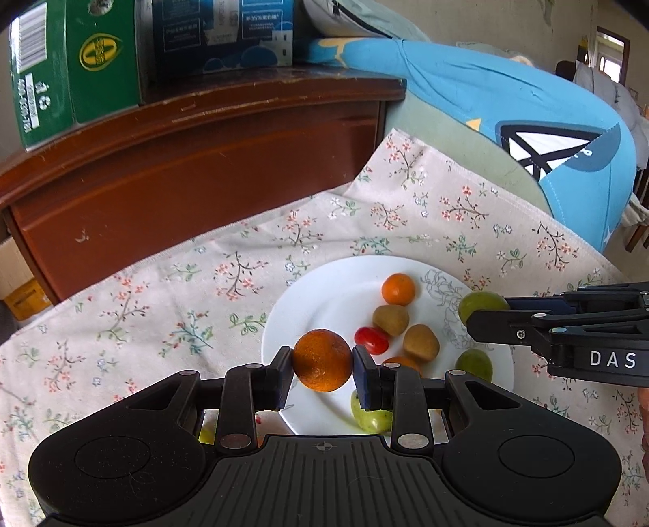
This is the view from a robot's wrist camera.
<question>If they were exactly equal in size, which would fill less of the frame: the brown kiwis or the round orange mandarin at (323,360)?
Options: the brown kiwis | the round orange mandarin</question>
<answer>the brown kiwis</answer>
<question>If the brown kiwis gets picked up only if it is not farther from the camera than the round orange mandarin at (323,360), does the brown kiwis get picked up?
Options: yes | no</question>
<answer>no</answer>
